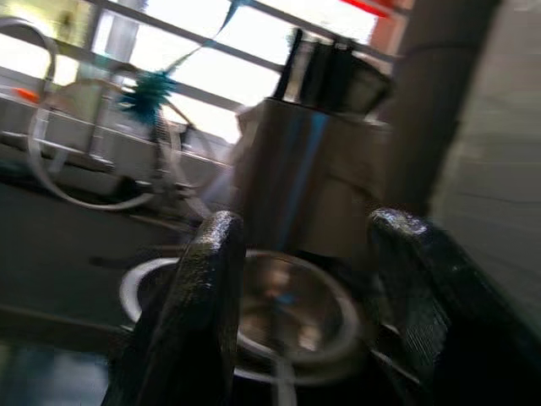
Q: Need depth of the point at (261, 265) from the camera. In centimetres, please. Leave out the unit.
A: 31.5
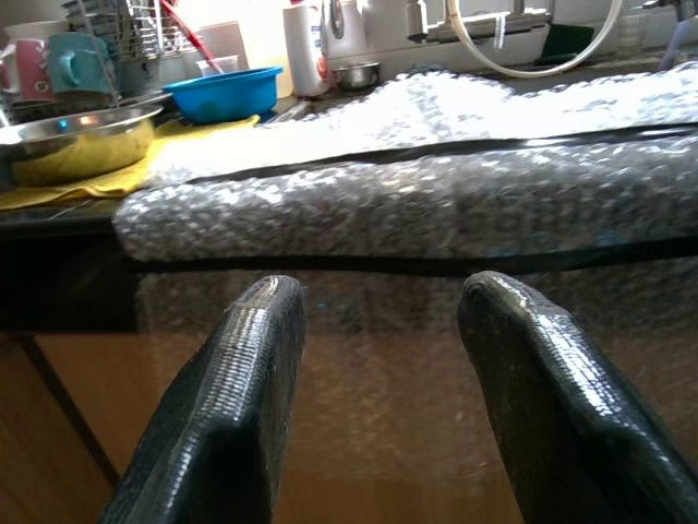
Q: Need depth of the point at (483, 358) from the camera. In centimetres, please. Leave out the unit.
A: 9.1
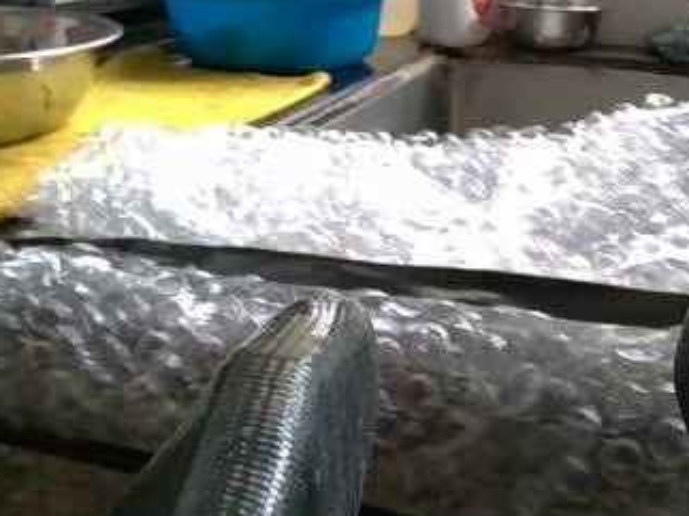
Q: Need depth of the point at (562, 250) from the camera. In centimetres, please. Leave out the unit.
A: 20.4
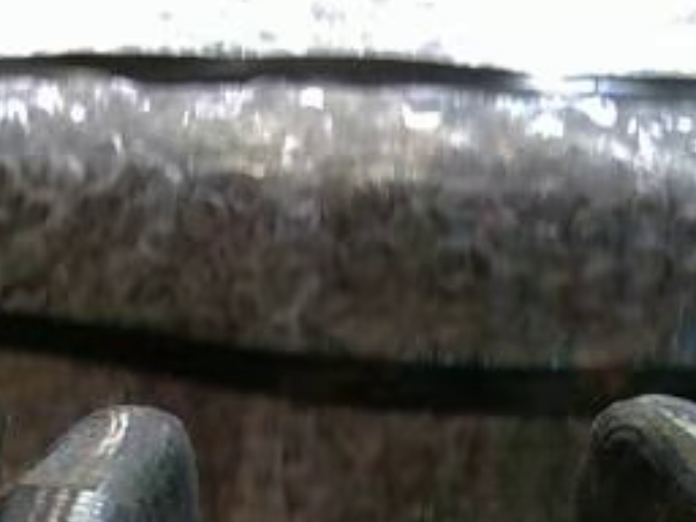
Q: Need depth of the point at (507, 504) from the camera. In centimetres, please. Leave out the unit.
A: 24.3
